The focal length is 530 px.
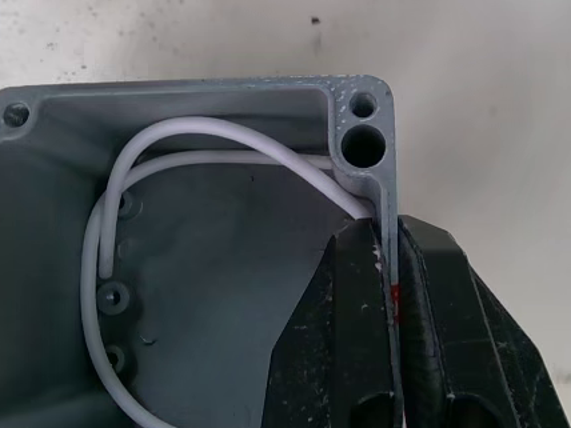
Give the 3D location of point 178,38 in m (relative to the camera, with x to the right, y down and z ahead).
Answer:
(-0.028, -0.047, 0.139)

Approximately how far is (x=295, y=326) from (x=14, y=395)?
0.059 metres

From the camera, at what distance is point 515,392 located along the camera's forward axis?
60 mm

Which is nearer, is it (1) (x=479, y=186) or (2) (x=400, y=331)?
(2) (x=400, y=331)

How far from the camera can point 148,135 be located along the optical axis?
0.362 feet

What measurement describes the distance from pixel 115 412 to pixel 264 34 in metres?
0.096

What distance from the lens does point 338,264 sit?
0.255ft

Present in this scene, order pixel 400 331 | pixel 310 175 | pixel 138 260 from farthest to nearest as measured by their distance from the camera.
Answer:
1. pixel 138 260
2. pixel 310 175
3. pixel 400 331

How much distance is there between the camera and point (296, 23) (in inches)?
5.24

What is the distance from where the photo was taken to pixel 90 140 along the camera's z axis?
115 millimetres

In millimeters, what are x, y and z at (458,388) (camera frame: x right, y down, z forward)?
(20, 20, 60)

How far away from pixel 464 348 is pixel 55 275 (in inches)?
3.30

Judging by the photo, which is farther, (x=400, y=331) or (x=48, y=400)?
(x=48, y=400)

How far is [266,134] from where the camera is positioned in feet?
0.376

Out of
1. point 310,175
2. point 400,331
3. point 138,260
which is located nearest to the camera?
point 400,331

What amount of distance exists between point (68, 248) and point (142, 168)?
23mm

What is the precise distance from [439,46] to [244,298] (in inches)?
3.01

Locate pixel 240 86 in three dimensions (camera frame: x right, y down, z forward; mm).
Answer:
(-8, -22, 91)

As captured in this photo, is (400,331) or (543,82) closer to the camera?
(400,331)

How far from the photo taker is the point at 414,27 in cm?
12.8

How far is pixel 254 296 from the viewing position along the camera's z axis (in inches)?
4.65

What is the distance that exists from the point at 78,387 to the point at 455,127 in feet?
0.332

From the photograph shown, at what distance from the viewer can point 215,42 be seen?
13.7cm
